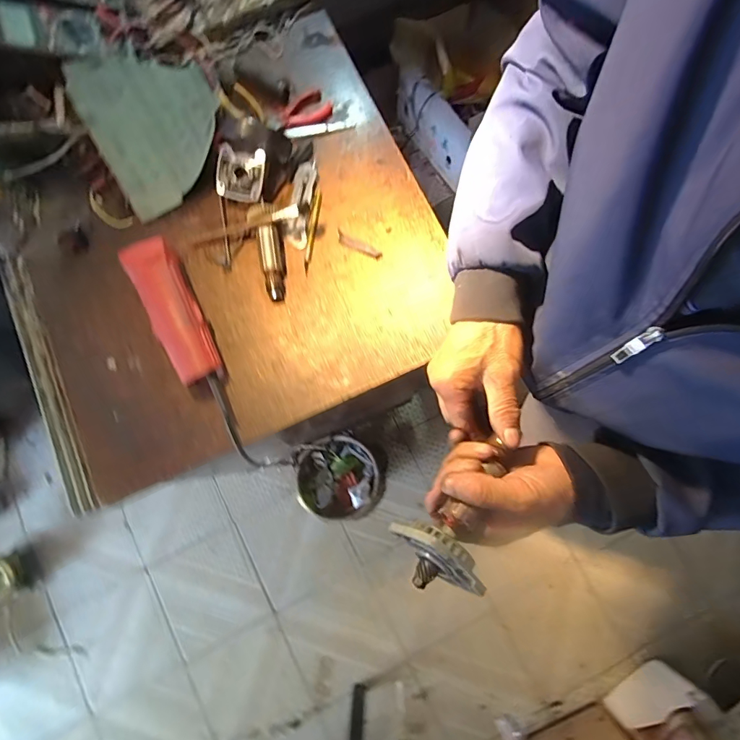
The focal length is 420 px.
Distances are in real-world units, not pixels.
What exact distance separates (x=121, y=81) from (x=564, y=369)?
2.393 ft

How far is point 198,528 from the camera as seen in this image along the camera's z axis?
1.245m

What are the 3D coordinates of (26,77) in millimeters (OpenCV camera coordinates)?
(-500, -426, 607)

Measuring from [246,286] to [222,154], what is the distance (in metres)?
0.185

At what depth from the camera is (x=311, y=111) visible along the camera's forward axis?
2.175 feet

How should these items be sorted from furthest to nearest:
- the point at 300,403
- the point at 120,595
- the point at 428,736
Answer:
the point at 120,595 > the point at 428,736 > the point at 300,403

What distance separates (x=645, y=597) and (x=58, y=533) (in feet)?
5.931

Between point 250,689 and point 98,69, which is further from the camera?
point 250,689

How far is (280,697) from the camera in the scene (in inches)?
44.80

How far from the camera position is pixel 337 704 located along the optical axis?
1098 mm

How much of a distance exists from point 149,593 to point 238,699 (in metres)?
0.393

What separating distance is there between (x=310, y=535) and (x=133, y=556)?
0.534 metres

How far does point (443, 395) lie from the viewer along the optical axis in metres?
0.358

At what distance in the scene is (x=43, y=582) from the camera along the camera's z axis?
48.40 inches

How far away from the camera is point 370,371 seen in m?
0.578

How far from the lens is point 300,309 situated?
598 mm

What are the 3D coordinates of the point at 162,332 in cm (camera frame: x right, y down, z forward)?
(-26.5, -4.8, 53.1)

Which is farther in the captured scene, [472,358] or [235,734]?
[235,734]

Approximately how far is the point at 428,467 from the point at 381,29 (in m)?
1.475

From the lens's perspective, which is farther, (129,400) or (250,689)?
(250,689)

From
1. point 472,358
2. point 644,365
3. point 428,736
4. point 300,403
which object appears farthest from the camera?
point 428,736

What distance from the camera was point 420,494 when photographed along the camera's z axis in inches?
49.14

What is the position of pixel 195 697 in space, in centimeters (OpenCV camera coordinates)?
(-49.2, 92.1, 117.5)
